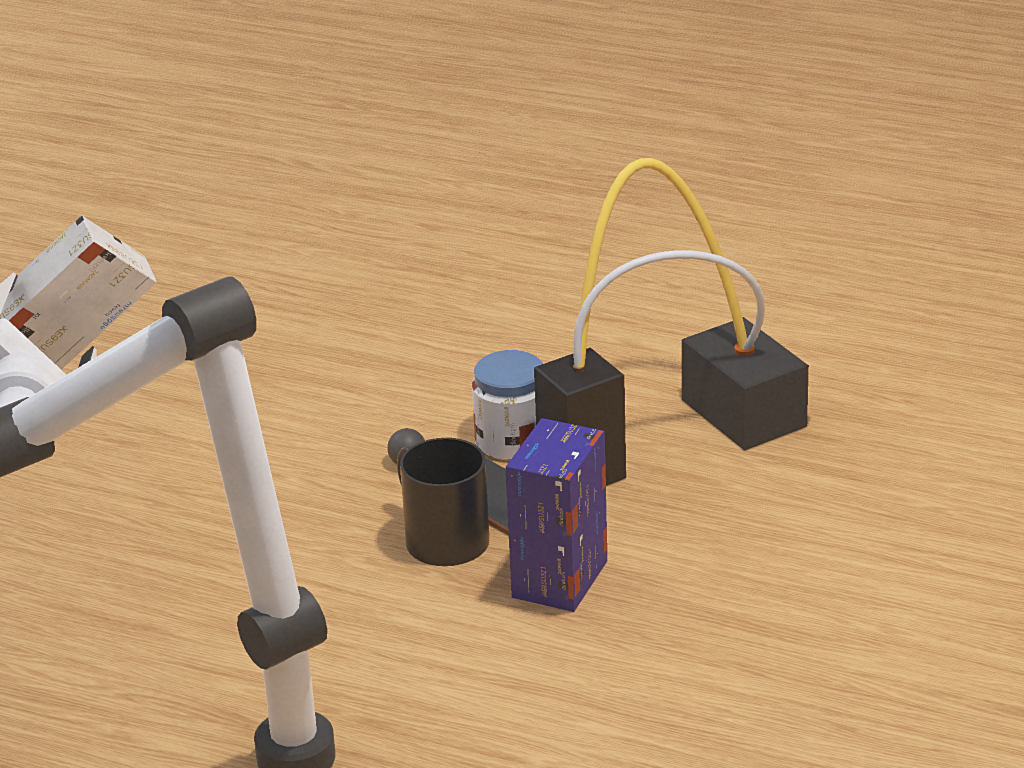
The jar at pixel x=504, y=401 is how far from the box at pixel x=557, y=514? 27 cm.
How far are the spot at pixel x=590, y=515 and the mug at pixel x=444, y=501 from each other? 15 cm.
Report the depth difference of the jar at pixel x=504, y=401 with respect to the spot at pixel x=310, y=729. 39 cm.
